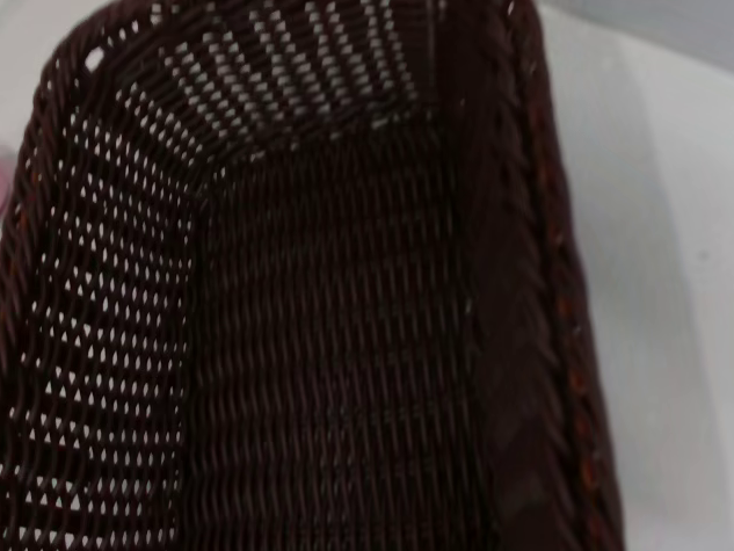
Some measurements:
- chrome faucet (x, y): Not in this picture.
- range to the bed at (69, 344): Can't see any bed.
- basket (x, y): (321, 321)
